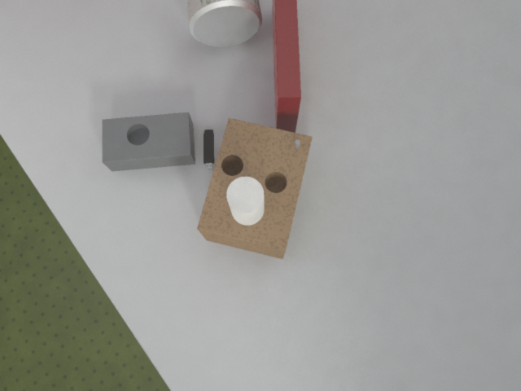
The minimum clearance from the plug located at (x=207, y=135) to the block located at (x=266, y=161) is 15 millimetres.
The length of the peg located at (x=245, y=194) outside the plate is 57 millimetres.
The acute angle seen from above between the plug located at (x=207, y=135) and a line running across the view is 88°.
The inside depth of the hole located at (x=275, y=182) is 20 millimetres.
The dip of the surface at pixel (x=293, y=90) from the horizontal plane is 0°.
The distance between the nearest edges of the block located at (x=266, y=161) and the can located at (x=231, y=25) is 125 millimetres.
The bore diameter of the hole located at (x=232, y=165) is 22 millimetres.
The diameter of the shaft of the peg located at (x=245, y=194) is 32 millimetres.
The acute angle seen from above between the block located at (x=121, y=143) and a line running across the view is 5°.
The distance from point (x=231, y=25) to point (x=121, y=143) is 184 millimetres.
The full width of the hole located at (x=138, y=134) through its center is 25 millimetres.
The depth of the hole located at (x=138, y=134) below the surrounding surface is 13 millimetres.
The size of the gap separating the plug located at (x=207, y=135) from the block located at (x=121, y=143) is 10 millimetres.
